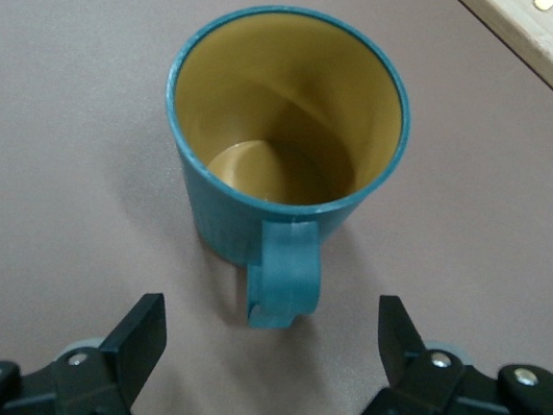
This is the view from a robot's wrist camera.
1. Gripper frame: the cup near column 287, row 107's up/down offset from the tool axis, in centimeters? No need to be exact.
up 9 cm
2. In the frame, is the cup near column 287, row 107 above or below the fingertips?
above
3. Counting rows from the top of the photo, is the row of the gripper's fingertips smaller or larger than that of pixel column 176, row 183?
larger
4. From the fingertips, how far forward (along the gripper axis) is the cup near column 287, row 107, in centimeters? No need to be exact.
5 cm
